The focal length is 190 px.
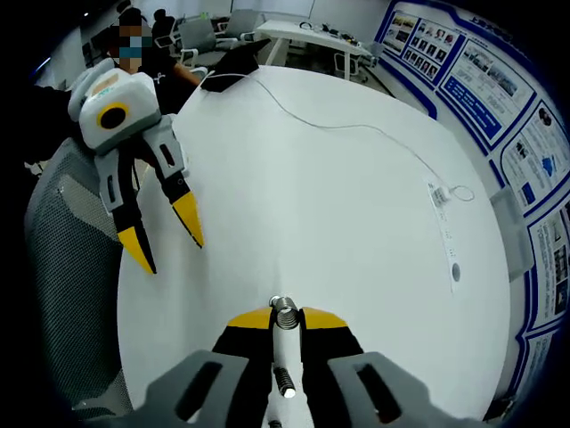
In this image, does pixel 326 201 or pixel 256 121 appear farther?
pixel 256 121

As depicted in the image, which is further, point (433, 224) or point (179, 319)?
point (433, 224)

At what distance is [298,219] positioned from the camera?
0.256 m

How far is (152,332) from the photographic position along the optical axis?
6.17 inches

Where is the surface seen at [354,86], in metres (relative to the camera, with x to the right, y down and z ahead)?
(0.242, -0.487, 0.523)

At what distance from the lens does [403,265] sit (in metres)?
0.254

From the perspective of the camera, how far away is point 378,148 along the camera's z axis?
365 millimetres

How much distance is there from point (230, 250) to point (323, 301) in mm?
131

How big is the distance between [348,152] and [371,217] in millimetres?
141

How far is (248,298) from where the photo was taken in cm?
20.2

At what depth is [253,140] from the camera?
307 millimetres

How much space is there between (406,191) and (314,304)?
0.287 meters

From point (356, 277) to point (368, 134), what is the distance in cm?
33.2

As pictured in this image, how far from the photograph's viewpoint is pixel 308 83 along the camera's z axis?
0.457 meters

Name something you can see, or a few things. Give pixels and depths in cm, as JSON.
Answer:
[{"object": "spring", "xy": [283, 312], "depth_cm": 11.7}]

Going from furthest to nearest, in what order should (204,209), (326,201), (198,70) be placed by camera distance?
(198,70)
(326,201)
(204,209)

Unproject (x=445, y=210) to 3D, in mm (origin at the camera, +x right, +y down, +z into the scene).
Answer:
(378, -24, 335)

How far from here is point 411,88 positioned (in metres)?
1.885
